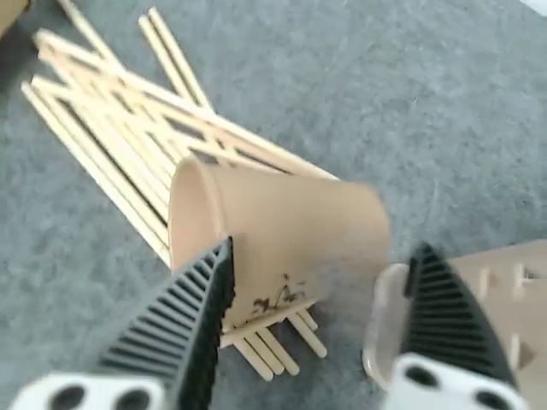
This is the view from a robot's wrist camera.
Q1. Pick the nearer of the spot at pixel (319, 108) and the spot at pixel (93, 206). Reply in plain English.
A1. Should be the spot at pixel (93, 206).

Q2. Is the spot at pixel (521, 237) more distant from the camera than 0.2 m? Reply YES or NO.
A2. YES

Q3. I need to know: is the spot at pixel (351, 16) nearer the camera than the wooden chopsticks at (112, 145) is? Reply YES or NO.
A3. NO

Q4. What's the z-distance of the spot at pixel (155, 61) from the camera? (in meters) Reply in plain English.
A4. Around 0.231 m.

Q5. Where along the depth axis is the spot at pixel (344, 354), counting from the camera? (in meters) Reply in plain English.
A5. The depth is 0.203 m.

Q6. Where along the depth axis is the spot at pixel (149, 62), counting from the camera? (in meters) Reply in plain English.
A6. Looks like 0.230 m.

